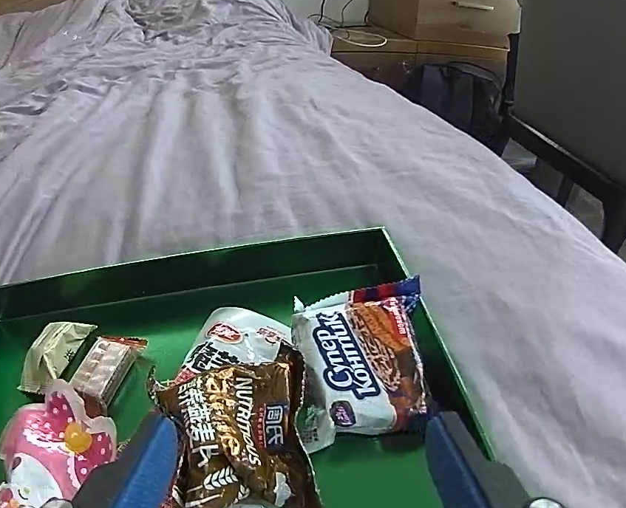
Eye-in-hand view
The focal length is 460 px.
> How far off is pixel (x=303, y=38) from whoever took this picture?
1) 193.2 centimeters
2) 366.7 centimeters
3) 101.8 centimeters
3)
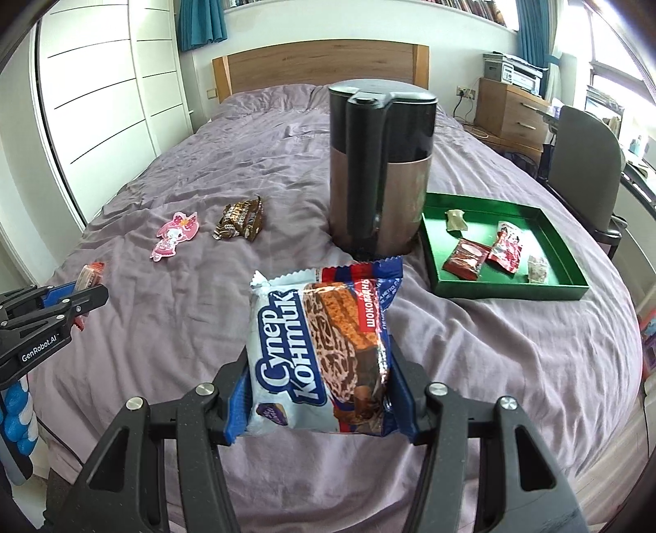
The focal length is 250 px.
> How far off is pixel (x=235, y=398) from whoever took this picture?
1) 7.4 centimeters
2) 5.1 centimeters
1)
